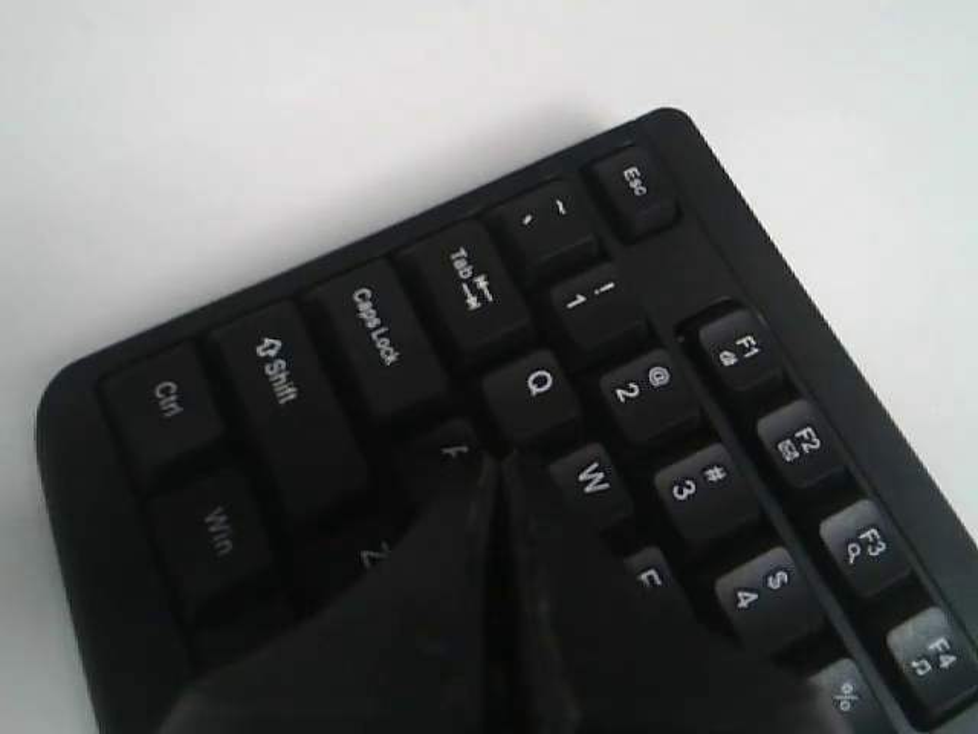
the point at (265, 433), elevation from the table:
1.9 cm.
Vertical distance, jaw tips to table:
2.2 cm.
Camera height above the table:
14.7 cm.
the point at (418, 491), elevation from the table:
1.9 cm.
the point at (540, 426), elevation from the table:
2.0 cm.
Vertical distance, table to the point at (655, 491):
2.1 cm.
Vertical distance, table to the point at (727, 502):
2.1 cm.
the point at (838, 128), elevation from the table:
0.0 cm.
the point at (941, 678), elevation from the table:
2.2 cm.
